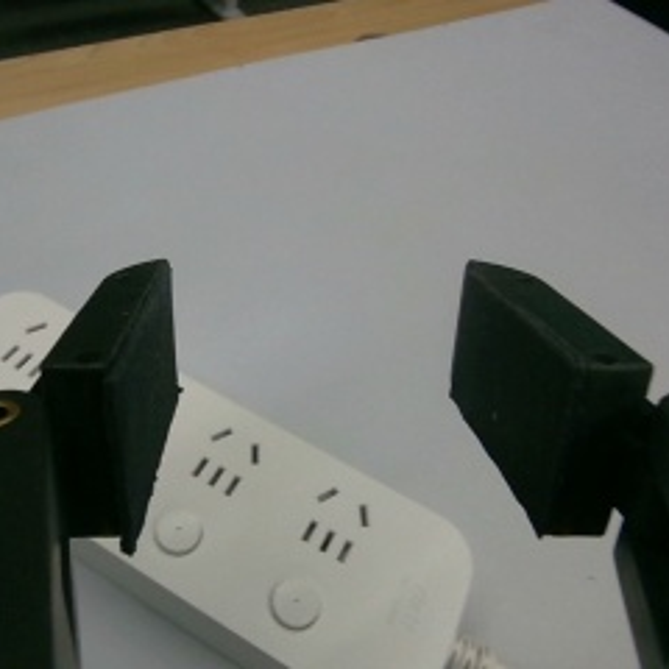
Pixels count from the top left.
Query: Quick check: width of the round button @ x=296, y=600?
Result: 0.6 inches.
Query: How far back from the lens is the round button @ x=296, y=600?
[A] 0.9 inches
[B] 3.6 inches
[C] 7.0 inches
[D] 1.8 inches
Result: C
